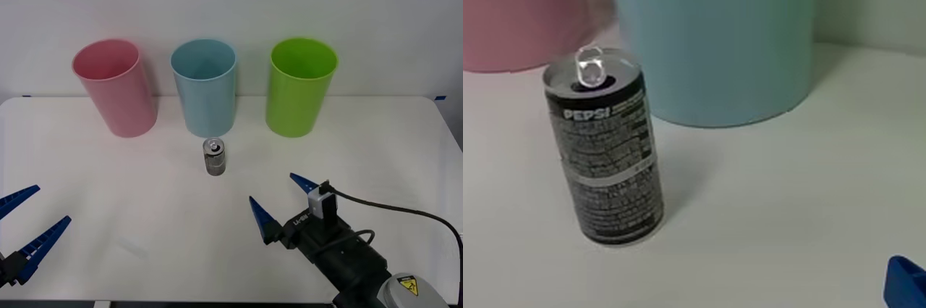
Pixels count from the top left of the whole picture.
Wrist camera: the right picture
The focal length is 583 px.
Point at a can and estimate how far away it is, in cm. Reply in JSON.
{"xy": [606, 148], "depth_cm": 29.9}
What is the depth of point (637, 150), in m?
0.312
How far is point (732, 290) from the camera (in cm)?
29.9
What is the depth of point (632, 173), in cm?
31.4
